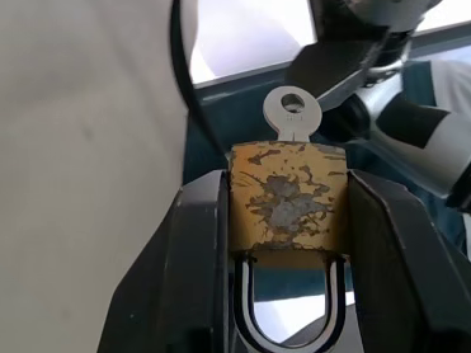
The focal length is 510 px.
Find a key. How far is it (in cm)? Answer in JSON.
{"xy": [288, 114], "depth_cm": 11.5}
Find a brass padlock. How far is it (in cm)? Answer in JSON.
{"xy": [285, 203], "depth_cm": 9.1}
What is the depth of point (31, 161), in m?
0.176
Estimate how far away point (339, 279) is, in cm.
9.3
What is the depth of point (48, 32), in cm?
20.9
